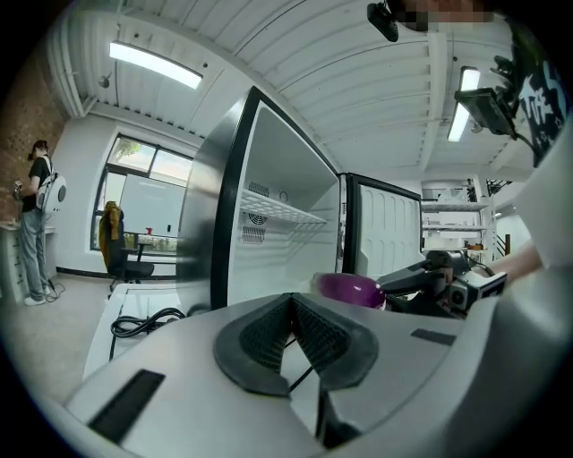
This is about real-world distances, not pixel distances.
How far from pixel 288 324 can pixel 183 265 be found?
0.984ft

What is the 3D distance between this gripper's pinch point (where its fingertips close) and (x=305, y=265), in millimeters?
422

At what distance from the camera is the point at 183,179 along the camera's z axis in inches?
106.15

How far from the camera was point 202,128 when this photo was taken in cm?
206.7

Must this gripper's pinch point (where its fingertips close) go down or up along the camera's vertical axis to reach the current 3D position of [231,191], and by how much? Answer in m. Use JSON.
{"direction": "up", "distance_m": 0.100}

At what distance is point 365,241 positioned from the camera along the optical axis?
1.445 ft

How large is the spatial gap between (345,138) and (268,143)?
2671 millimetres

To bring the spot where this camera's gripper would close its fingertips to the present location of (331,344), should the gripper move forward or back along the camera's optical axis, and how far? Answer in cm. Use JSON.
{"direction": "back", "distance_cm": 4.9}

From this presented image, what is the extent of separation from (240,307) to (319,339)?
0.06m

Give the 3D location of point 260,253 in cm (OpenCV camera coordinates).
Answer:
(-9.6, 9.0, 47.1)

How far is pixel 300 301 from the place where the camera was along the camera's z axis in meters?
0.09

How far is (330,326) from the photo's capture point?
0.06 meters

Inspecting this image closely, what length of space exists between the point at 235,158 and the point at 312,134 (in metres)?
2.62

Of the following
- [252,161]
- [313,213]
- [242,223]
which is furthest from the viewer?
[313,213]

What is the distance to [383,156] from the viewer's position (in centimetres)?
245.8

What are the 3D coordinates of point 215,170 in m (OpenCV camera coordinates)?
(-0.108, -0.087, 0.179)

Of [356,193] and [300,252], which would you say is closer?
[356,193]

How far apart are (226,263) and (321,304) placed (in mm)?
122

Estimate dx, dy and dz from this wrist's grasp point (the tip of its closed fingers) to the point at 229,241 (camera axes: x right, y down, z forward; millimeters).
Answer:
(-81, -36, 50)

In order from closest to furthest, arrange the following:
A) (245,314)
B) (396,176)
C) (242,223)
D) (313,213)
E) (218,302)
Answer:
(245,314) < (218,302) < (242,223) < (313,213) < (396,176)

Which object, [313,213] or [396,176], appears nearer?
[313,213]

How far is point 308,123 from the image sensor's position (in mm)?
2000

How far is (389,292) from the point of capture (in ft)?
0.50

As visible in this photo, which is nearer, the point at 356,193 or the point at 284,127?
the point at 284,127

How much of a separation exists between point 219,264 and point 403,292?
0.24 meters

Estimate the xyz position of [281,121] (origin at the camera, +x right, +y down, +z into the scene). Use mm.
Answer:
(-13, -217, 231)

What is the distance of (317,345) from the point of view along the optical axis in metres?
0.07
